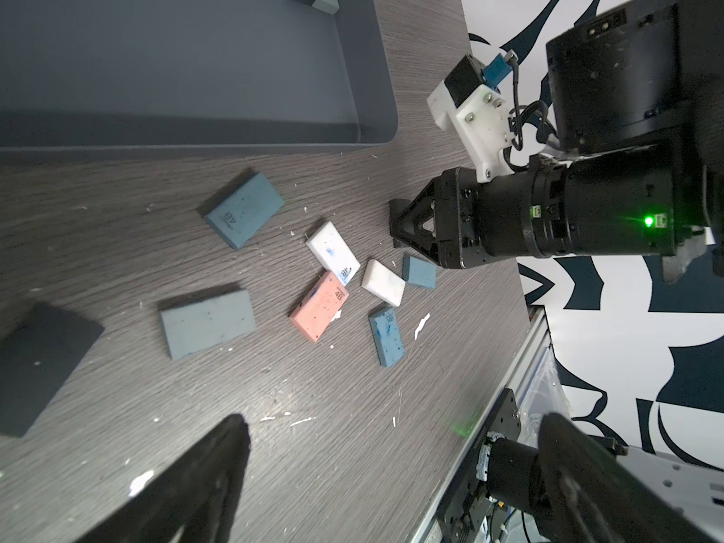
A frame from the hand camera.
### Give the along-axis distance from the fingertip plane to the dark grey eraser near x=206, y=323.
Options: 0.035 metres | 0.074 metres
0.074 metres

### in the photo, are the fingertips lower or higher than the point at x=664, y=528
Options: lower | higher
higher

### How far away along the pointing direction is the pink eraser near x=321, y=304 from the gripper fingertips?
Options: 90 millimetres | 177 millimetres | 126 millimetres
126 millimetres

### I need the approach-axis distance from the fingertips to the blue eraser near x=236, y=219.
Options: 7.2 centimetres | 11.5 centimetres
11.5 centimetres

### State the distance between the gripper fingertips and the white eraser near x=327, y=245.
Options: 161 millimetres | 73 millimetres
161 millimetres

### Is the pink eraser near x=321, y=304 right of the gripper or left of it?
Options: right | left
left

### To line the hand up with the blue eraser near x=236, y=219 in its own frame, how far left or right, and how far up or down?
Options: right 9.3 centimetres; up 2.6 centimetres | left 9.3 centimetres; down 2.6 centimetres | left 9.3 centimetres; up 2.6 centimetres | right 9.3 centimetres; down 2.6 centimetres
left 9.3 centimetres; up 2.6 centimetres

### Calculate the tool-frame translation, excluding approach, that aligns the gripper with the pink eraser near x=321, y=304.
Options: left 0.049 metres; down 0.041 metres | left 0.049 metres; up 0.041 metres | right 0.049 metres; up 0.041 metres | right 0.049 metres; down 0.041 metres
left 0.049 metres; down 0.041 metres

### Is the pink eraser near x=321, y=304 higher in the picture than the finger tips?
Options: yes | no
yes

